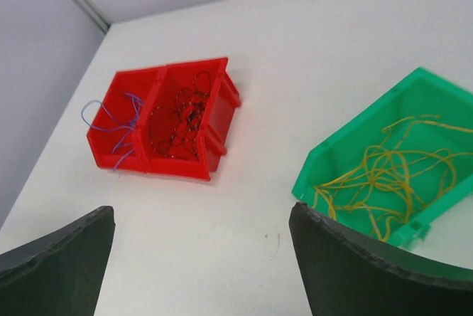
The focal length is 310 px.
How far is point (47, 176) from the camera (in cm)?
67.9
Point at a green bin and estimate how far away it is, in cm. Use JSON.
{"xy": [357, 135], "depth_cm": 32.7}
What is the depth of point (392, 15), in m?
0.45
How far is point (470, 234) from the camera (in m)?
0.30
